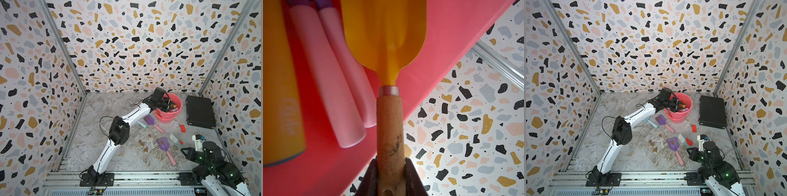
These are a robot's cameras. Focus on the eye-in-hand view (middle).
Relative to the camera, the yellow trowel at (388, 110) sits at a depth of 8 centimetres.
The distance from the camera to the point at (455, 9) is 9 centimetres.
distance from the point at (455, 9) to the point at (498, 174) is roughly 64 centimetres
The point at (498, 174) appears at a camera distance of 45 centimetres.
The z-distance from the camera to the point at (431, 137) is 48 centimetres.
